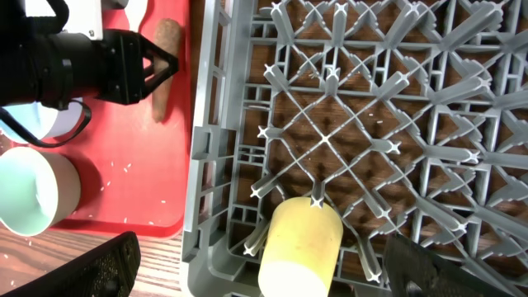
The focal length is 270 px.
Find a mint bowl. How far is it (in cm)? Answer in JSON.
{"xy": [30, 194], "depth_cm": 39.4}
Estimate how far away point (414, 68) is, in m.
0.259
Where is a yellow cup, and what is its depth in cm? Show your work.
Position in the image: (301, 242)
Edges: (266, 242), (337, 258)
Apparent span = sqrt((337 - 266)**2 + (258 - 242)**2) = 73 px
Real span ~ 5.7 cm
Distance = focal length * real span / apparent span = 270 * 5.7 / 73 = 21.1 cm
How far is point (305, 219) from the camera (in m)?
0.218
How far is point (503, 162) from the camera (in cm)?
23.7
